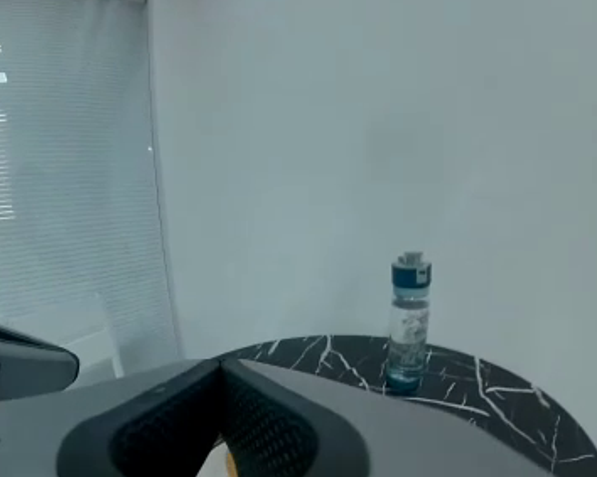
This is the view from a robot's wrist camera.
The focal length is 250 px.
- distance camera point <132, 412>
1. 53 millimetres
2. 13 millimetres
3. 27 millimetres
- 1
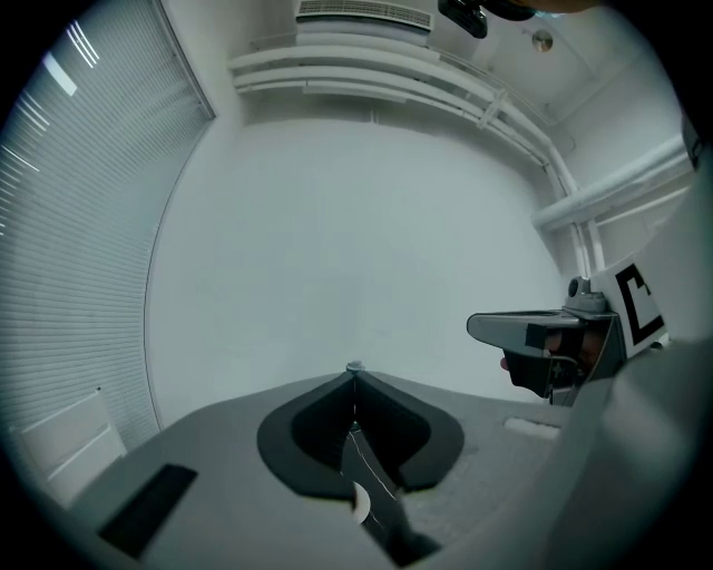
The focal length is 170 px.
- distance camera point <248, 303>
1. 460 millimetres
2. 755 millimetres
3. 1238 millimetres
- 2
